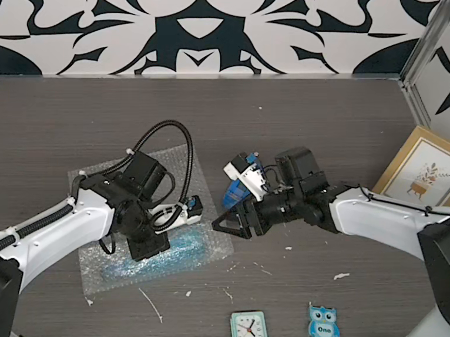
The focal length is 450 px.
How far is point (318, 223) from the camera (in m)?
0.697
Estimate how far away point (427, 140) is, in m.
0.902
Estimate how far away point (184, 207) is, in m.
0.754
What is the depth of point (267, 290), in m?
0.874
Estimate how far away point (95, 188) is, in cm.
63.5
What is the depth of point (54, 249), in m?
0.519
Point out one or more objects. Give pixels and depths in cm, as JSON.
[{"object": "blue owl figurine", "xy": [323, 328], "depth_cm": 81.2}, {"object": "small teal alarm clock", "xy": [248, 326], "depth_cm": 80.7}]
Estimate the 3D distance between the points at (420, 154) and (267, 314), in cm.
45.3
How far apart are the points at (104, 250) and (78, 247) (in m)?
0.166
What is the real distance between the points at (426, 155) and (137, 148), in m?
0.599
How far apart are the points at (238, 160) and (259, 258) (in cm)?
22.8
